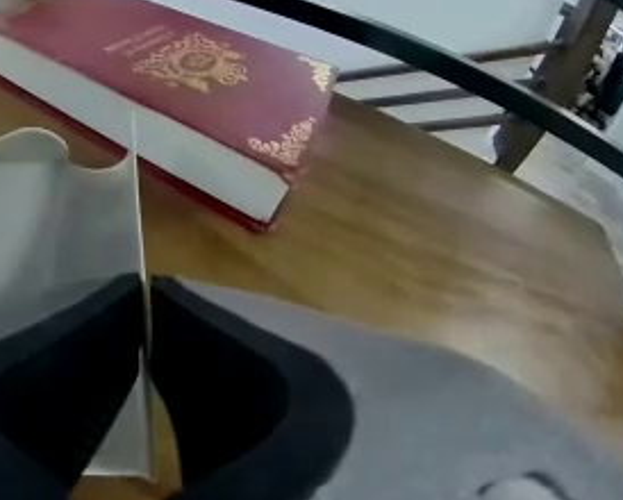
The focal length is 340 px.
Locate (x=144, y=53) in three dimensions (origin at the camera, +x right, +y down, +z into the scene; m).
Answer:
(-0.110, -0.136, 0.195)

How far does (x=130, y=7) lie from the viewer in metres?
0.230

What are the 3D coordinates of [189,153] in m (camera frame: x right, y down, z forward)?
(-0.068, -0.054, 0.189)

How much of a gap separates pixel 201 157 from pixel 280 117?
0.186 ft

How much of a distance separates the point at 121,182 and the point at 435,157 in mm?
297

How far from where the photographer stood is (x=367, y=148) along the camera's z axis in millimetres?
313

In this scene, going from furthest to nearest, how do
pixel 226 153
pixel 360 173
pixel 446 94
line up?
pixel 446 94
pixel 360 173
pixel 226 153

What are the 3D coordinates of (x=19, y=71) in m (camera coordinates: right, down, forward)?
(-0.210, -0.122, 0.166)

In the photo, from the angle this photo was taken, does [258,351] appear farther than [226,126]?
No

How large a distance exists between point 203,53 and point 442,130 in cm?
190.8

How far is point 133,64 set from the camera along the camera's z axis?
182 mm

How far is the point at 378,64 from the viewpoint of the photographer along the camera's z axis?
1.726m

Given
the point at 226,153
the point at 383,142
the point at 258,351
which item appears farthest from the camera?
the point at 383,142

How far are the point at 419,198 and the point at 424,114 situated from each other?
5.781 ft

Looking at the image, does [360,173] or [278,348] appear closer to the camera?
[278,348]

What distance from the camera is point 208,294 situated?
0.333 feet

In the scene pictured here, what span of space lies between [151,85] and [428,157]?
0.892 feet

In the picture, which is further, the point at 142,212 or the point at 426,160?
the point at 426,160

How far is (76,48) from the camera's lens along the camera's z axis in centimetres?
16.6

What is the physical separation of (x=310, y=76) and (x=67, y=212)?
0.207m

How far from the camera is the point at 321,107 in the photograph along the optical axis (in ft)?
0.749

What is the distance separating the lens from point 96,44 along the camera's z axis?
17.9 centimetres

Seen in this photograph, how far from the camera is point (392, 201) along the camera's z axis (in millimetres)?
286
